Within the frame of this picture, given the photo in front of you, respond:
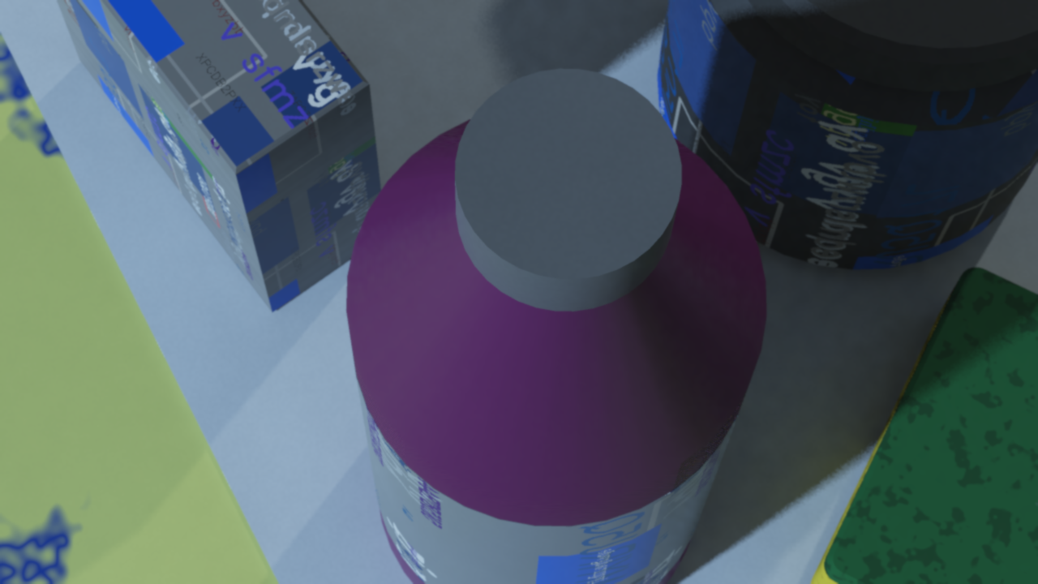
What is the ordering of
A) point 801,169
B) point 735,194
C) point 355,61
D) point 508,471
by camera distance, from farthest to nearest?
1. point 355,61
2. point 735,194
3. point 801,169
4. point 508,471

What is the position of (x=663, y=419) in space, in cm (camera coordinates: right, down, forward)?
(2.1, 1.9, 33.6)

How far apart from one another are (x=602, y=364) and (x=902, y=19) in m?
0.096

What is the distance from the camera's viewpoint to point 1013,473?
434 millimetres

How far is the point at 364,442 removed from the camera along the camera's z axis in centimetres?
46.1

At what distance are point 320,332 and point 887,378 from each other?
11.5 cm

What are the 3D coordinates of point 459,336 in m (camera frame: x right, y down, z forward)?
(-0.008, 0.006, 0.327)

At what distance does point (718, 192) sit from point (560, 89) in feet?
0.166

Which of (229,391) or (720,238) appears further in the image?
(229,391)

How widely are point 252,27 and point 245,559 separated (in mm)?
110

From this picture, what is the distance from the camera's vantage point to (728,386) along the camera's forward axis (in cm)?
34.3

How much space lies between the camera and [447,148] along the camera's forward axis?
348 millimetres

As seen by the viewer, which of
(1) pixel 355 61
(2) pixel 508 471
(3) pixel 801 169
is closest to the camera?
(2) pixel 508 471

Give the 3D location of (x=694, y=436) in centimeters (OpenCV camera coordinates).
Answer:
(2.6, 2.1, 34.2)

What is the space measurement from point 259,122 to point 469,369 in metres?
0.091

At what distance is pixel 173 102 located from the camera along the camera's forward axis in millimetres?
409

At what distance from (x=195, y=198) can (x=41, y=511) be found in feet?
0.226

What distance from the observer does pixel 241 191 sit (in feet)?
1.334

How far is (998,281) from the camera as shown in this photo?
447 mm

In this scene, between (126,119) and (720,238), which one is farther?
(126,119)

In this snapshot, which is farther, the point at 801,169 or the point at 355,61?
the point at 355,61

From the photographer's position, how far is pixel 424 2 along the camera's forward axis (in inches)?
19.42

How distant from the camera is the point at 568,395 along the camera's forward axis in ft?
1.075
